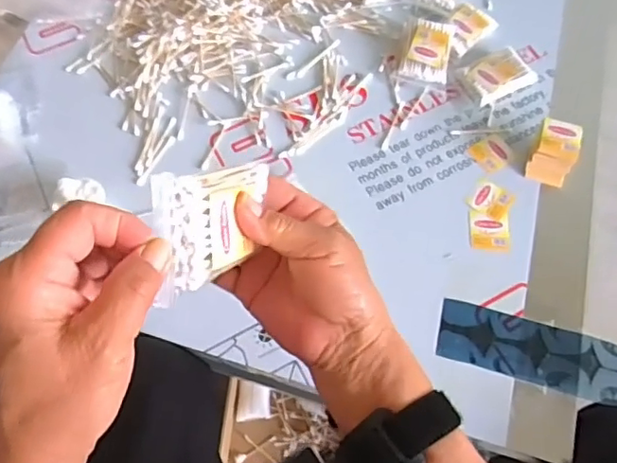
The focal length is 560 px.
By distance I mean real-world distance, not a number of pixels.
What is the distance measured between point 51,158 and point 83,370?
0.479m

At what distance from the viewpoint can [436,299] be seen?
1.862ft

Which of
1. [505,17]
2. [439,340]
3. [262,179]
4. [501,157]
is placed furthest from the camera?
[505,17]

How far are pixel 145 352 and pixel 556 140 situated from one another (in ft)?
1.560

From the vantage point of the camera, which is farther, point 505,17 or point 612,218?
point 612,218

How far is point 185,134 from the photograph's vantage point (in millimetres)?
641

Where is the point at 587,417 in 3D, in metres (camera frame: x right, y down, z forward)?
(0.249, 0.166, 0.519)

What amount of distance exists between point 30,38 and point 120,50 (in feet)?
0.425

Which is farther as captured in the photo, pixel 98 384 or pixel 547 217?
pixel 547 217

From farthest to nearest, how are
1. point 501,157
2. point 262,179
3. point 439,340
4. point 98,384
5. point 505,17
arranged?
point 505,17 → point 501,157 → point 439,340 → point 262,179 → point 98,384

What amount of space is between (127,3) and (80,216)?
0.577 meters

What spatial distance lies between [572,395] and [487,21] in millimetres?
445

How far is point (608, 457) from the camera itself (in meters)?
0.489

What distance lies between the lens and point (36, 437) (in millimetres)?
218

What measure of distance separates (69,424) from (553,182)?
0.549 meters

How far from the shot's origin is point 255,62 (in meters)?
0.684

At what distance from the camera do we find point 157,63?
666 mm

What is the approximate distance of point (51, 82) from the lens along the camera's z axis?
0.668 m

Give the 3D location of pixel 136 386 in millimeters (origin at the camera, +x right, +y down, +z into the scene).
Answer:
(-163, 147, 528)

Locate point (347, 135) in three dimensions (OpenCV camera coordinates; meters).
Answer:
(0.045, -0.111, 0.646)

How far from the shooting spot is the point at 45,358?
216 mm

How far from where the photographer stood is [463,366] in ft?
1.768

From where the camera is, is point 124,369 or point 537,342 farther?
point 537,342
